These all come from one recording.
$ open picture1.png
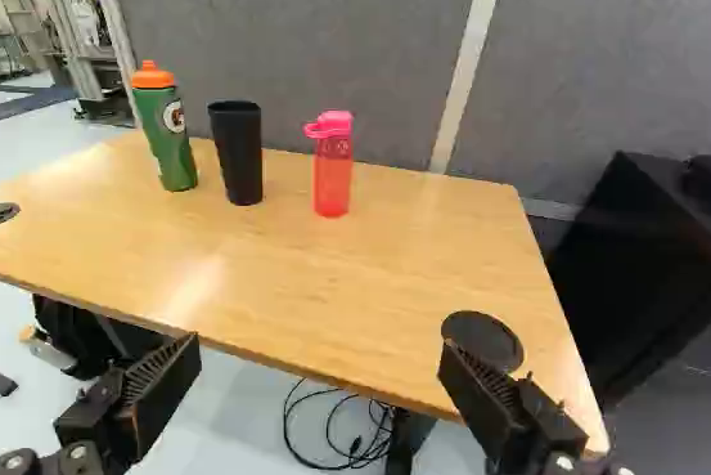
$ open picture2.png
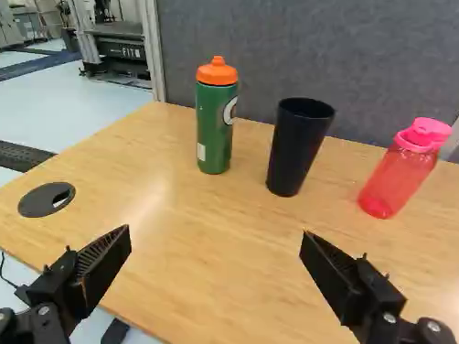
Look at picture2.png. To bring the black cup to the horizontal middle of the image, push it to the left.
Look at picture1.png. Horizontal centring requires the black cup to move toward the right.
